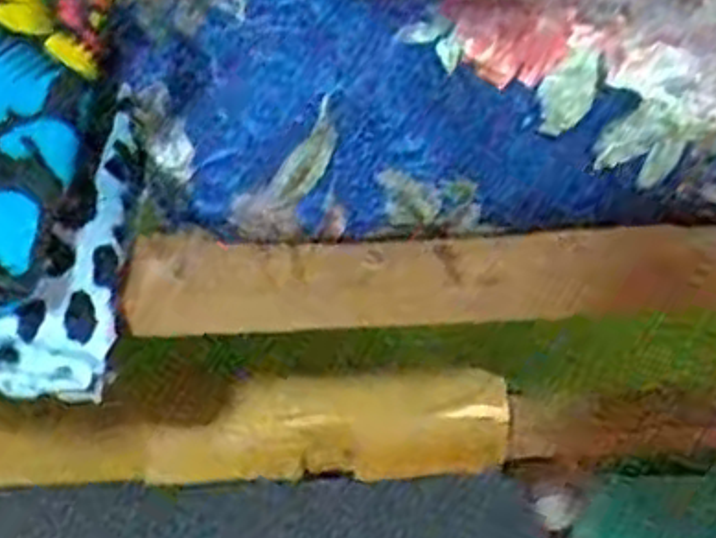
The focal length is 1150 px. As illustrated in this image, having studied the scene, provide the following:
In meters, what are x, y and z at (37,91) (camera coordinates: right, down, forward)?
(-0.117, -0.064, 0.424)

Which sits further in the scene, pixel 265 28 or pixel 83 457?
pixel 83 457

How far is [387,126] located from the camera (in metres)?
0.402

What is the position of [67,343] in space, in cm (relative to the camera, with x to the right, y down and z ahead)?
(-10.0, 2.5, 38.9)

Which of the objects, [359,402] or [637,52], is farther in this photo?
[359,402]

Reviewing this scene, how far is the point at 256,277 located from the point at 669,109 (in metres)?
0.156

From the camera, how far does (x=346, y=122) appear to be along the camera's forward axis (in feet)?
1.315

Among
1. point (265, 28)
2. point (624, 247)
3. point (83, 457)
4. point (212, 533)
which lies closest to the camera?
point (265, 28)

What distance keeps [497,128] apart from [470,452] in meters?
0.304

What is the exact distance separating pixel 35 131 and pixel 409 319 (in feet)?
0.495

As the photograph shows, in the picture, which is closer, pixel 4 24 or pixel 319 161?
pixel 319 161

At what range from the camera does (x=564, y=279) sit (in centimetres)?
44.3

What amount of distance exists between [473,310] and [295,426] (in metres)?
0.239

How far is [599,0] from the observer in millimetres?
406

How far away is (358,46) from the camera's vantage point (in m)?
0.393

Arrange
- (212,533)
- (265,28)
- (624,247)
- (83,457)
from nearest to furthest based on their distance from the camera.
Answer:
(265,28), (624,247), (212,533), (83,457)

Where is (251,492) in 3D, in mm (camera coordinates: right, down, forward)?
(-57, 120, 606)

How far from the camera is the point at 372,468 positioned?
668 millimetres

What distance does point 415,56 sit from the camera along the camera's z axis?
0.393m

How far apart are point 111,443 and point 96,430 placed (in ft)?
0.037

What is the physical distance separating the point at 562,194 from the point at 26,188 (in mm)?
188

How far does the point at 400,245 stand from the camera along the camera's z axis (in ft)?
1.409

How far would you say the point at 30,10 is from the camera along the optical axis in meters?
0.462
